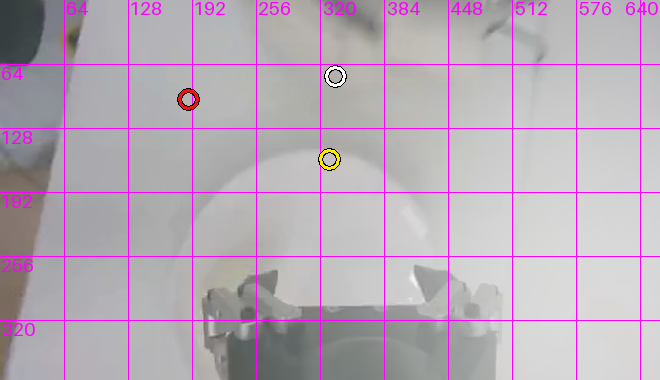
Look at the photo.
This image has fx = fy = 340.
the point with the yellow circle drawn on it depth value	15.5 inches.
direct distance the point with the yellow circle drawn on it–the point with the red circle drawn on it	6.5 inches.
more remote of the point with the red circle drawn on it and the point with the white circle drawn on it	The point with the white circle drawn on it.
